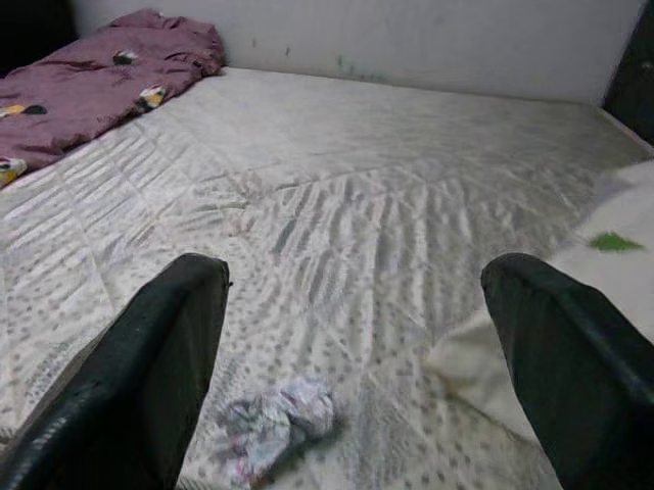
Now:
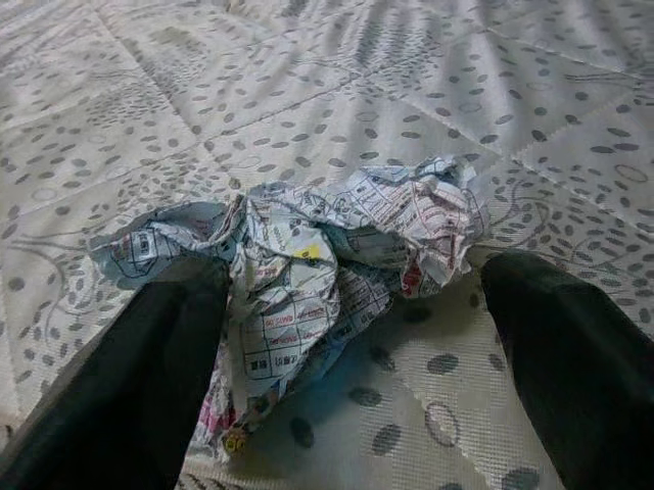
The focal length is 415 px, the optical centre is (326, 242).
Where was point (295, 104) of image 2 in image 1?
[276, 324]
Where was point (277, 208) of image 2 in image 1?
[273, 404]
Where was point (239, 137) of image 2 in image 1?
[249, 342]
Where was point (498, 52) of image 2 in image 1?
[375, 304]
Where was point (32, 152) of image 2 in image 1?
hidden
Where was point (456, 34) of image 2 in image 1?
[359, 286]
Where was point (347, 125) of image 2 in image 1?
[300, 342]
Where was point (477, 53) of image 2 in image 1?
[366, 303]
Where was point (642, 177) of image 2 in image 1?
[409, 389]
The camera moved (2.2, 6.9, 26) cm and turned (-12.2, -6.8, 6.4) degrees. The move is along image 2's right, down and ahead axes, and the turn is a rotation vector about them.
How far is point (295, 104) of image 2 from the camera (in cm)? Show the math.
In image 1: (276, 324)
Lens distortion: small
Without the rotation = (276, 324) rotated by (12.2, 6.8, -6.4) degrees = (330, 237)
Parallax in y = 237 - 104 = 133 px
Pixels from centre = 237 - 242 = -5 px
Depth = (focal length * move down - pixels from centre * move ahead) / parallax = (415 * 6.9 - (-5) * 26) / 133 = (2863.5 - (-130)) / 133 = 2993.5 / 133 = 22.5 cm
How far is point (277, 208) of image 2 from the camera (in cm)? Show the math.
In image 1: (273, 404)
Lens distortion: small
Without the rotation = (273, 404) rotated by (12.2, 6.8, -6.4) degrees = (337, 310)
Parallax in y = 310 - 208 = 102 px
Pixels from centre = 310 - 242 = 68 px
Depth = (focal length * move down - pixels from centre * move ahead) / parallax = (415 * 6.9 - 68 * 26) / 102 = (2863.5 - 1768) / 102 = 1095.5 / 102 = 10.7 cm
